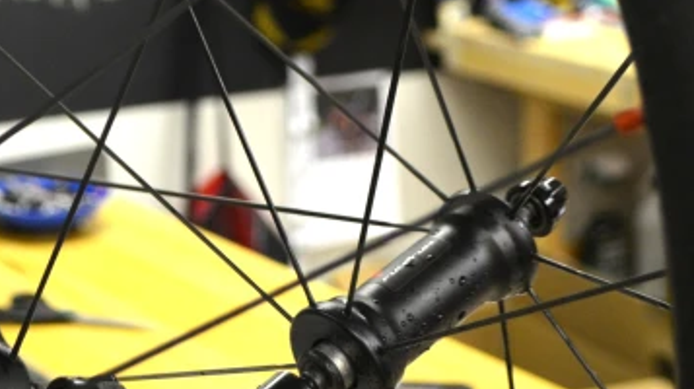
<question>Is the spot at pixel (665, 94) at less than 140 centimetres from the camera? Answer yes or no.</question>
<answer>Yes</answer>
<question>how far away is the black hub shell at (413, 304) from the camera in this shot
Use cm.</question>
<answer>85 centimetres</answer>
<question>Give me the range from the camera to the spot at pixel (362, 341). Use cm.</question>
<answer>85 centimetres</answer>
